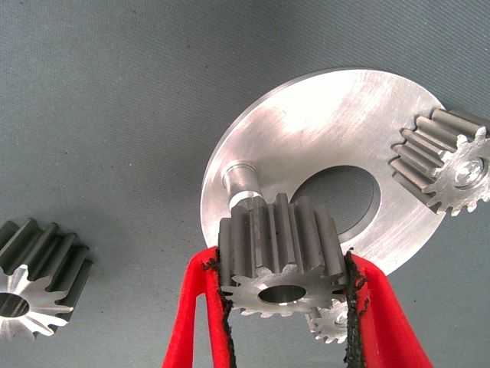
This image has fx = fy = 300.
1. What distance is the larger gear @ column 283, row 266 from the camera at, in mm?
79 millimeters
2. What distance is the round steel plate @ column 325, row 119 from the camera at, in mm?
130 millimeters
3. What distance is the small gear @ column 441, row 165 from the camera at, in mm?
120 millimeters
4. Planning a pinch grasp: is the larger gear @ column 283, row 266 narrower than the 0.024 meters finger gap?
no
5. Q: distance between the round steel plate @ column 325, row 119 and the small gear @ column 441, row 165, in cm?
5.0 centimeters
